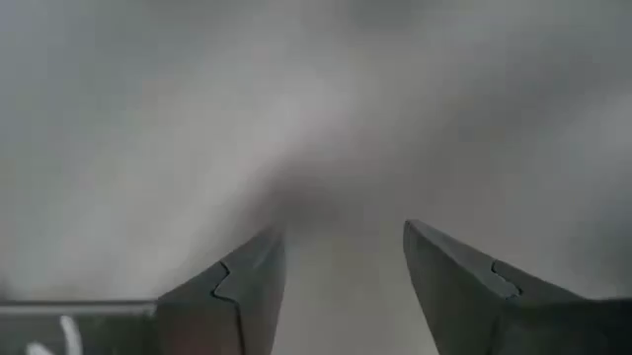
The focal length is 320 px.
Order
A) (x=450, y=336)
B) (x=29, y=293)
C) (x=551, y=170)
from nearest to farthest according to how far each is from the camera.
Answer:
(x=450, y=336), (x=29, y=293), (x=551, y=170)

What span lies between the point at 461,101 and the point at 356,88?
85 millimetres

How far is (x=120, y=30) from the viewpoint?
226 millimetres

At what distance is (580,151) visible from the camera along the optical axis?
0.263 m

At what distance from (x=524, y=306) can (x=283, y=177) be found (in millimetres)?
193

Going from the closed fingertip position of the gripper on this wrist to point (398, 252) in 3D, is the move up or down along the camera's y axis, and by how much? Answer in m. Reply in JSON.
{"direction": "down", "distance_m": 0.036}

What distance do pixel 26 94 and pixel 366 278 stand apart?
0.274m

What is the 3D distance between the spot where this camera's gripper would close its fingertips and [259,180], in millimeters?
137

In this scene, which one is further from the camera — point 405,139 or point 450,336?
point 405,139

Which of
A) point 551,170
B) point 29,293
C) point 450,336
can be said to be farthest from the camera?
point 551,170

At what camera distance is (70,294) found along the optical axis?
21.8 cm

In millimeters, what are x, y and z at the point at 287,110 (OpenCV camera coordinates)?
(-23, -52, 238)

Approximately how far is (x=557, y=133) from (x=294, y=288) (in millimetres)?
247

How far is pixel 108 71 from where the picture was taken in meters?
0.224

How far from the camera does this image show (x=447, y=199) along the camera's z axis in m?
0.250

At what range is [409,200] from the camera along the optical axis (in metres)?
0.246

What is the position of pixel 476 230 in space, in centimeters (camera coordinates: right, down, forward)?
(12.5, 3.9, 25.2)

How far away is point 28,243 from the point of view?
0.707ft

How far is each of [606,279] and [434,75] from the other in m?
0.223

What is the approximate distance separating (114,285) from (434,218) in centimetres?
23.8

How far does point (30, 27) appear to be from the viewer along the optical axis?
219 millimetres

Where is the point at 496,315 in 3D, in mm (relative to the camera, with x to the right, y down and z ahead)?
(34, 26, 61)

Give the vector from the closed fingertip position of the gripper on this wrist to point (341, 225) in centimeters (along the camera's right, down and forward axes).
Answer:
(0.7, 1.4, 13.1)

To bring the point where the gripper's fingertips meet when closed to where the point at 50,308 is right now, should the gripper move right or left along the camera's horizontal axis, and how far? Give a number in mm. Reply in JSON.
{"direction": "left", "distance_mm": 40}

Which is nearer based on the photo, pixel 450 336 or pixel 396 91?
pixel 450 336

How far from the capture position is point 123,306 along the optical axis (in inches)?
1.40
